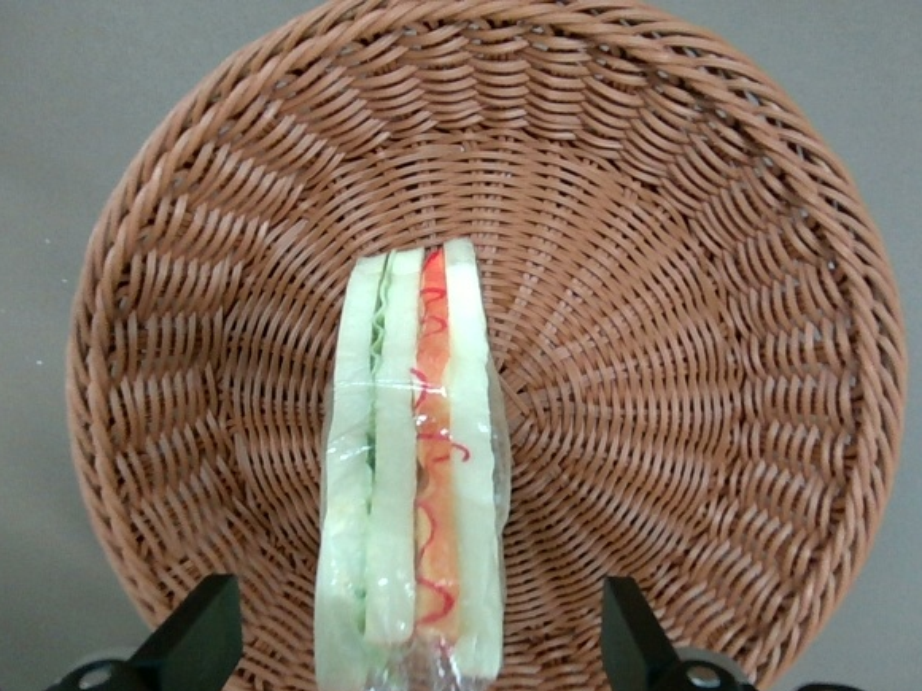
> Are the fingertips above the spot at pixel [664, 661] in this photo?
yes
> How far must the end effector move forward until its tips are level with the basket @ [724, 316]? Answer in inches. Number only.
3.9
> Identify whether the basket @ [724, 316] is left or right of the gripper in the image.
right
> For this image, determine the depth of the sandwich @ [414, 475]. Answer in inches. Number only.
6.9
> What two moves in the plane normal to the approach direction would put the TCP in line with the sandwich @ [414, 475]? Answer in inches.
left: 0.2 and up: 1.0
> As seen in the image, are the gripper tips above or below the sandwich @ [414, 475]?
below
